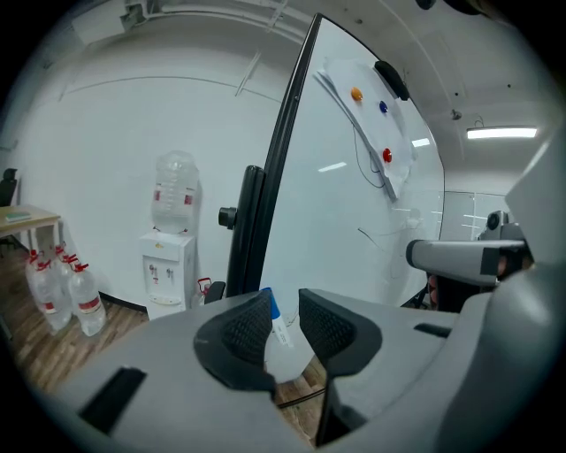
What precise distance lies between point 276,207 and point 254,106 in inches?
50.63

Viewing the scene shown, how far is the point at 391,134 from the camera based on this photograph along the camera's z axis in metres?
0.224

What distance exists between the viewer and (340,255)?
0.205 meters

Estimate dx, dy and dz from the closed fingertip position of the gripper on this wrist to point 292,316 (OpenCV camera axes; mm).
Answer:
(5, 91, 78)

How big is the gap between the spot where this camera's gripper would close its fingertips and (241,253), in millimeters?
63

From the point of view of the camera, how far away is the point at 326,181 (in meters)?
0.174

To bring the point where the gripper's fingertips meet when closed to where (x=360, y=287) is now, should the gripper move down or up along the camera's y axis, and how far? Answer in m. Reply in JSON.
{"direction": "down", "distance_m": 0.077}

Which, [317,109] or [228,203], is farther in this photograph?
[228,203]

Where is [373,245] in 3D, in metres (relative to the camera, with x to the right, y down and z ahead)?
(0.181, 0.040, 0.240)

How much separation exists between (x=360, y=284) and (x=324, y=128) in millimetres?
292

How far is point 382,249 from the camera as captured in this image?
25.8 centimetres

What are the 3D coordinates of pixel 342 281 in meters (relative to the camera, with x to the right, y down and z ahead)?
(0.105, 0.101, 0.219)

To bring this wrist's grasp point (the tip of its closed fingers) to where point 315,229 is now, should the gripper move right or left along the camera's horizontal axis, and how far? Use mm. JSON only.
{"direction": "right", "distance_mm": 34}

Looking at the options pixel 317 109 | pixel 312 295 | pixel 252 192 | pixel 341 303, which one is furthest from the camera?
pixel 317 109

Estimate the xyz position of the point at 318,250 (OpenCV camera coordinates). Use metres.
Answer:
(0.050, 0.036, 0.187)

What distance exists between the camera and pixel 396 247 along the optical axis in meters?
0.287

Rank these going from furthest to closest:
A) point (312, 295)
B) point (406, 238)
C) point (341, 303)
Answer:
point (406, 238)
point (312, 295)
point (341, 303)

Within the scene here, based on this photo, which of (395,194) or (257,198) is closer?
(257,198)

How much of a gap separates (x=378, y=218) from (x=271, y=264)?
225mm

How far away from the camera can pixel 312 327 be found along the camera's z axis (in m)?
0.085

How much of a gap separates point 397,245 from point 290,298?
31.2 centimetres

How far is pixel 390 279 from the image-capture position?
30.4 cm

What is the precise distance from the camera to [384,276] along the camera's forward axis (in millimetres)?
284

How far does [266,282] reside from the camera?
16.4 centimetres

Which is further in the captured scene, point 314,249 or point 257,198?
point 314,249

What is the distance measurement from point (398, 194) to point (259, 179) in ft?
1.006

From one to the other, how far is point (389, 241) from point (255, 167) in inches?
12.74
